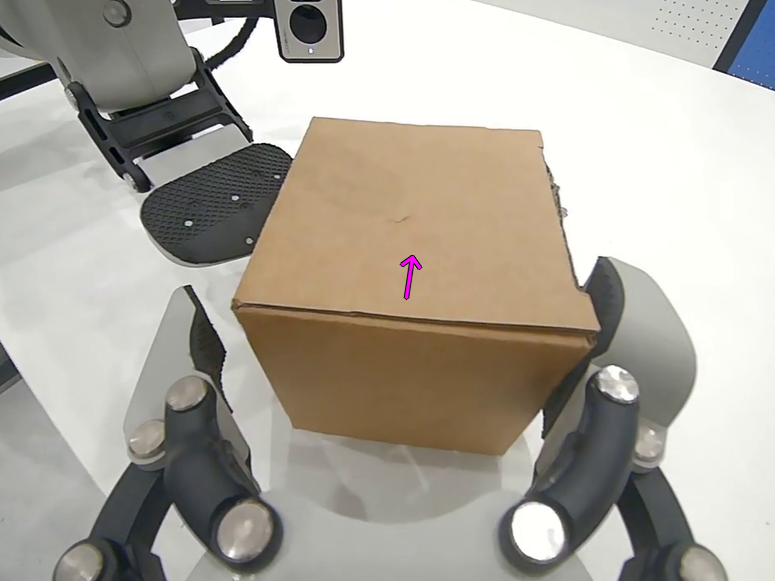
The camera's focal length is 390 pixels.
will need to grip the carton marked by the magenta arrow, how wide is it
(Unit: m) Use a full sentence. The breadth of the carton marked by the magenta arrow is about 0.080 m.
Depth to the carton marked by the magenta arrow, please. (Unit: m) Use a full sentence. Along the camera's viewing axis, the carton marked by the magenta arrow is 0.097 m out.
